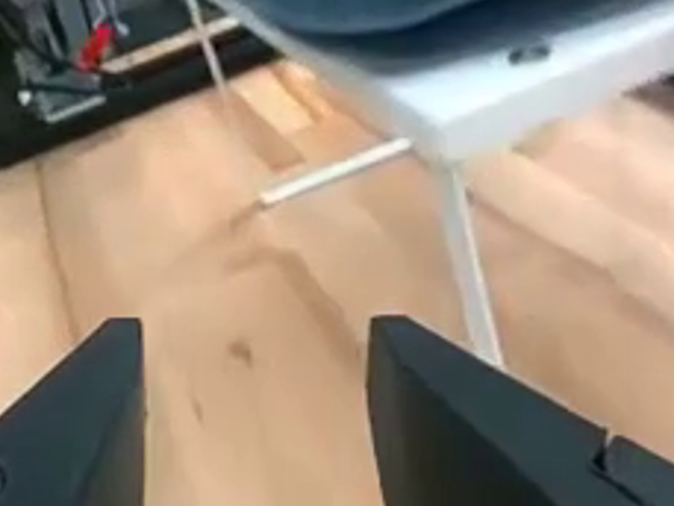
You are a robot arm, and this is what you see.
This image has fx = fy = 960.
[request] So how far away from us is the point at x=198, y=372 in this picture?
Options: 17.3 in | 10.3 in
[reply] 17.3 in
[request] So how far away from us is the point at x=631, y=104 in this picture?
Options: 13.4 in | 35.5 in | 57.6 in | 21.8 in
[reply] 21.8 in
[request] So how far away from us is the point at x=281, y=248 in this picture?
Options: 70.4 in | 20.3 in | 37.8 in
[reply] 20.3 in
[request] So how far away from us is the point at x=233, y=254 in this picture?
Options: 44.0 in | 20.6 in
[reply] 20.6 in
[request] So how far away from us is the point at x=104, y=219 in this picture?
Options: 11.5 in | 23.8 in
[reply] 23.8 in
